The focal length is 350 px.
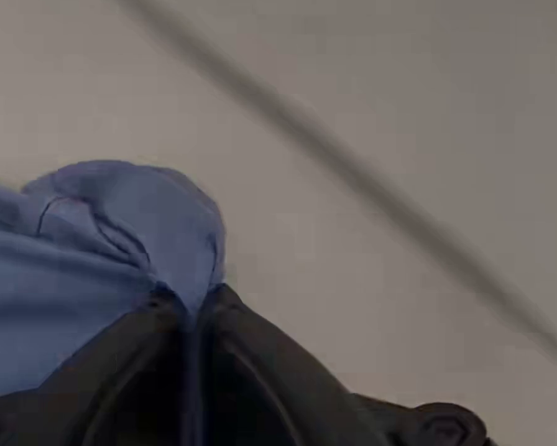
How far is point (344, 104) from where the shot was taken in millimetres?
261

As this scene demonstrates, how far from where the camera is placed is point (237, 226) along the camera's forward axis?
20.6 cm

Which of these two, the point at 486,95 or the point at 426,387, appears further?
the point at 486,95

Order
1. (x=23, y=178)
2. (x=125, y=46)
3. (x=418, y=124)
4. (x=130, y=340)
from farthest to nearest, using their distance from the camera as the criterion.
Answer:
1. (x=418, y=124)
2. (x=125, y=46)
3. (x=23, y=178)
4. (x=130, y=340)

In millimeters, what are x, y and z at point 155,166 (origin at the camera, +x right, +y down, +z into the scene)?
(-74, -33, 204)

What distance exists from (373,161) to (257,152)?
0.283ft

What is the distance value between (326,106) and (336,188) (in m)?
0.067

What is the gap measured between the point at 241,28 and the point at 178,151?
133 mm

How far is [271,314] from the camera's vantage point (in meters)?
0.196

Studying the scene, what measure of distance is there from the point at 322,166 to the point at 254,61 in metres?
0.099

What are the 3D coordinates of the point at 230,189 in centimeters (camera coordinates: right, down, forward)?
(-2.9, -2.0, 21.3)

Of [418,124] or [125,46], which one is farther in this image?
[418,124]

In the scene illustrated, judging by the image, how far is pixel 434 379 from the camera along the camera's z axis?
211 mm

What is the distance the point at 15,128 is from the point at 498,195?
0.380 metres

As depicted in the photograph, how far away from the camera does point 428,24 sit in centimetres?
34.5

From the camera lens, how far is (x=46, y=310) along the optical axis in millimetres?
142

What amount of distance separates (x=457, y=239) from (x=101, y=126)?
0.861 ft

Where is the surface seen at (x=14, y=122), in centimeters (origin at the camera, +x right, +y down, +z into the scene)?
(-17.4, -5.9, 18.2)

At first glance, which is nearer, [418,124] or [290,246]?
[290,246]

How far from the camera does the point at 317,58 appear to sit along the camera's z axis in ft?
0.895

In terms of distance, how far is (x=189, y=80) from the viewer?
230mm

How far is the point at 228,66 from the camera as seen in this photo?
244mm

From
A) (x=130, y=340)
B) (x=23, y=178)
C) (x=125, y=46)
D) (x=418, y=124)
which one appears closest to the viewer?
(x=130, y=340)
